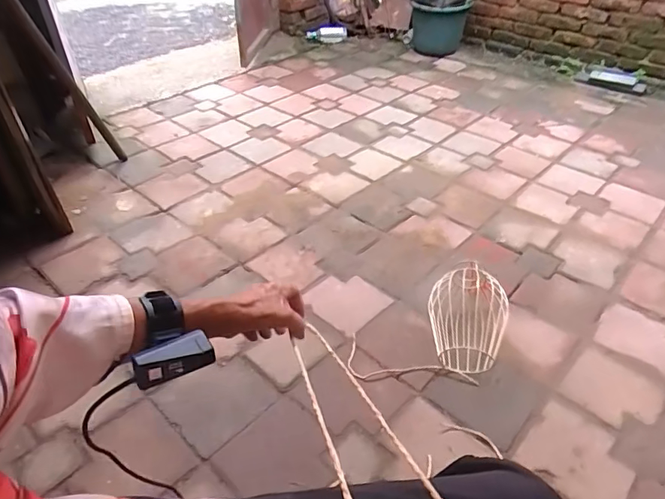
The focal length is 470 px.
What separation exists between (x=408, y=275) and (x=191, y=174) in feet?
3.01

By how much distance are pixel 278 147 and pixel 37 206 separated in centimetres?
89.3

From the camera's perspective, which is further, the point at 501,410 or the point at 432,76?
the point at 432,76

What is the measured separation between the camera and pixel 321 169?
181.9cm

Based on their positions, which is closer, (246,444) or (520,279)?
(246,444)

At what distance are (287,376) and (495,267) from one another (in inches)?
27.90

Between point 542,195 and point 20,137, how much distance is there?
1.67m

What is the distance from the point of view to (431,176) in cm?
178.2

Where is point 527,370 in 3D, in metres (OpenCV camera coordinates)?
(0.454, 0.280, 1.097)

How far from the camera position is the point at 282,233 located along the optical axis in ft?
4.93

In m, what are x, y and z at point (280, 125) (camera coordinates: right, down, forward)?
(-0.234, -0.556, 2.102)

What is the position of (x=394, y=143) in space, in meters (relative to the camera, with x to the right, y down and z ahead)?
(0.259, -0.449, 1.982)

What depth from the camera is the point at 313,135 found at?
2033mm

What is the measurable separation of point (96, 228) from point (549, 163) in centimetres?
168.3

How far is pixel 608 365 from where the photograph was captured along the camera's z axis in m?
1.12

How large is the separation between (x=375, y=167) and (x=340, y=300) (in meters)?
0.73

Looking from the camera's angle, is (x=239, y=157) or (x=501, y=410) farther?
(x=239, y=157)

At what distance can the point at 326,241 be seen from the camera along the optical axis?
1442mm

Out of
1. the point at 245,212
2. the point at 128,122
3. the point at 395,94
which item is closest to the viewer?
the point at 245,212

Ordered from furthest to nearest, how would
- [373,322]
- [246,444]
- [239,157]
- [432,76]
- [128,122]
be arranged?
[432,76] > [128,122] > [239,157] > [373,322] > [246,444]

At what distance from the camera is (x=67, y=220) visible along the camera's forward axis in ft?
4.99

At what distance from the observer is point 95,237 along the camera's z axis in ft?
4.68

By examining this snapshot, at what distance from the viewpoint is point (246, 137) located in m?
2.02
